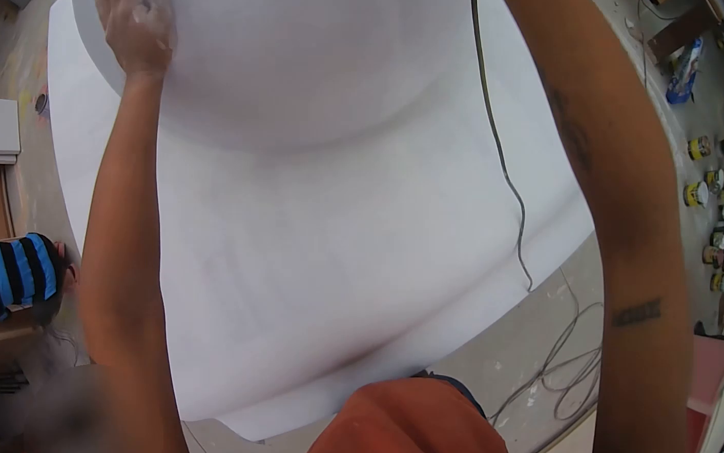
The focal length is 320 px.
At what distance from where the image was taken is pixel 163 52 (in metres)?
0.24

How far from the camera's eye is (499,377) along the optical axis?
1398mm

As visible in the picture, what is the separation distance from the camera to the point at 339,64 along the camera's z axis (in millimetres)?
362

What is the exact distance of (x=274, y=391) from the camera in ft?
2.01

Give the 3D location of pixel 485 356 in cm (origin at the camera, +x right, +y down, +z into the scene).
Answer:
(62.2, 66.2, 139.9)

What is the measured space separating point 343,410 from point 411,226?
13.56 inches

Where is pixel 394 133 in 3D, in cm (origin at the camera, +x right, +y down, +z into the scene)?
(5.6, -15.6, 51.2)

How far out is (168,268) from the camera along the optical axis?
49.5 cm

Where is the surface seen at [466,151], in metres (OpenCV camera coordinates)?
(0.196, -0.133, 0.550)

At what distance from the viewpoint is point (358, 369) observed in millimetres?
675

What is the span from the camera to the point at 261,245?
0.53 m

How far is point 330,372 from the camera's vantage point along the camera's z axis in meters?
0.65

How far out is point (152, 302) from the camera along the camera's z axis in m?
0.22

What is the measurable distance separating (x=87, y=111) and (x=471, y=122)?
0.96 meters
